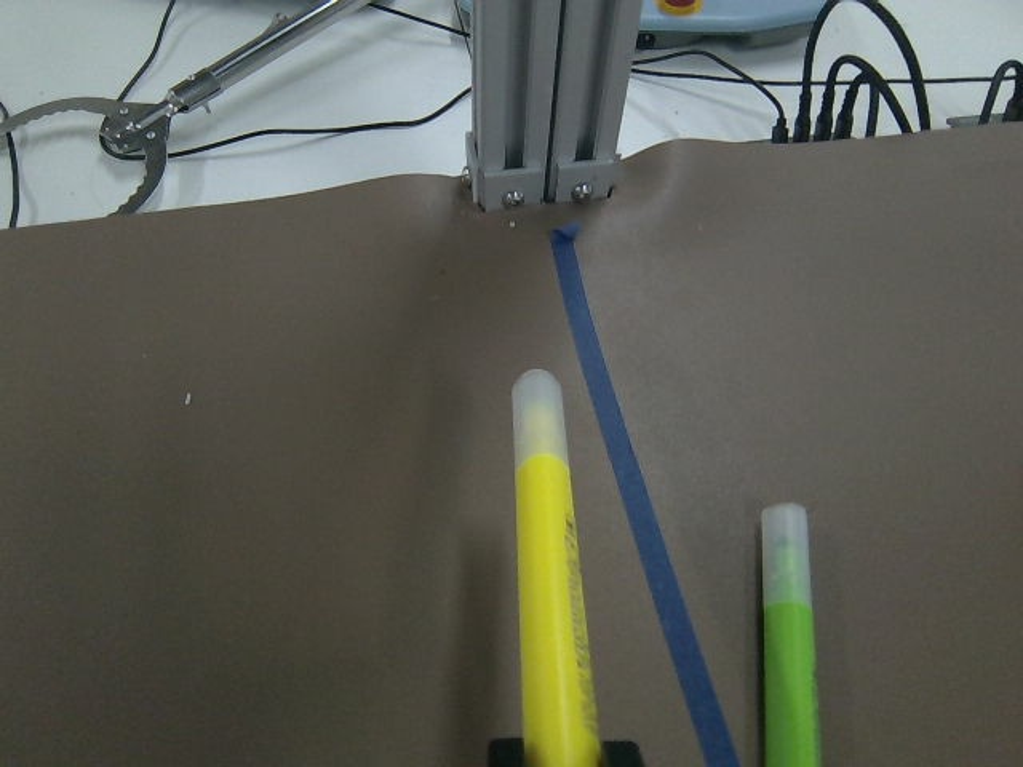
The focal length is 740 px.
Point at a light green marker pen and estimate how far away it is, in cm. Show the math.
Location: (790, 654)
Opposite edges: (764, 636), (812, 634)
Apparent size = √((812 - 764)² + (636 - 634)²) = 48 px
True size ≈ 1.5 cm
Distance from the camera = focal length · true size / apparent size = 740 · 1.5 / 48 = 23.1 cm
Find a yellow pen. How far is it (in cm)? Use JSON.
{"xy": [560, 710], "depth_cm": 15.8}
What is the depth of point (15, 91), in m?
0.564
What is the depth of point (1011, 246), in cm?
35.1
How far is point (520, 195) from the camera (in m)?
0.340
